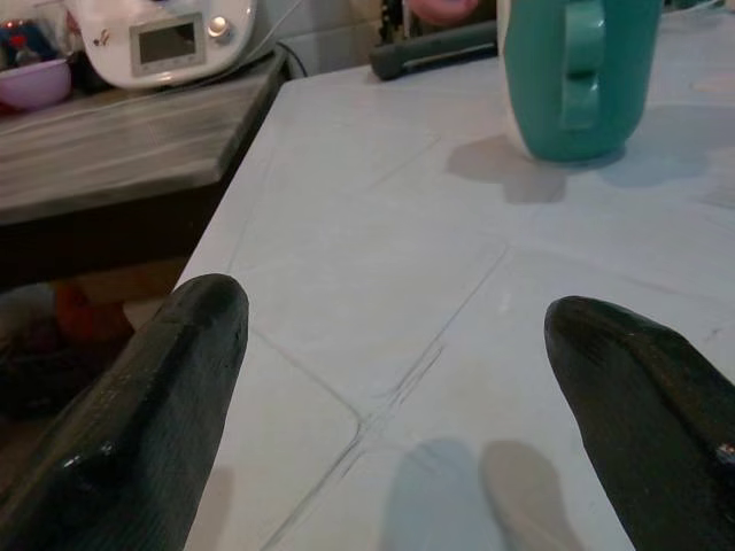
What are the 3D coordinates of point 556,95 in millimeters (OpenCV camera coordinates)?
(96, -91, 237)

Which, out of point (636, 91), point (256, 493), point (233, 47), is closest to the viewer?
point (256, 493)

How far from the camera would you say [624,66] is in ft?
0.720

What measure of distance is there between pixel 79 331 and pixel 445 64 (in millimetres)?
920

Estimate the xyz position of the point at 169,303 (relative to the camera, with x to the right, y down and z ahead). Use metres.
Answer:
(-0.036, 0.005, 0.084)

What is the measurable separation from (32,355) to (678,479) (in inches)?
49.30

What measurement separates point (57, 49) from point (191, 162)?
2.407 feet

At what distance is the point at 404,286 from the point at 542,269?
0.058 metres

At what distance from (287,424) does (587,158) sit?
0.713 feet

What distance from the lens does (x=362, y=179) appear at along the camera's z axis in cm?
30.3

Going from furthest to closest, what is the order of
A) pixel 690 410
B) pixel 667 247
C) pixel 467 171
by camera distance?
pixel 467 171
pixel 667 247
pixel 690 410

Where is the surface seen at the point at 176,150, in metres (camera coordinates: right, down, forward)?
(-0.176, -0.112, 0.421)

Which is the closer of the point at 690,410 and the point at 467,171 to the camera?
the point at 690,410

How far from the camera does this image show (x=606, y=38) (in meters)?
0.210

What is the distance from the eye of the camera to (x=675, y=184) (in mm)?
230

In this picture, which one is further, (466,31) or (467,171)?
(466,31)

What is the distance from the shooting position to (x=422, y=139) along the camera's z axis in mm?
346

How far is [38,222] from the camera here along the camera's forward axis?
1.287 feet

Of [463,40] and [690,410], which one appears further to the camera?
[463,40]

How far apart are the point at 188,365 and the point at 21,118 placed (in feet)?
3.042

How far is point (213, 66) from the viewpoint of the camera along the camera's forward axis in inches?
26.14

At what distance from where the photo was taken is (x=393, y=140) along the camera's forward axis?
0.355 meters

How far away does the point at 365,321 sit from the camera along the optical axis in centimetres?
18.4
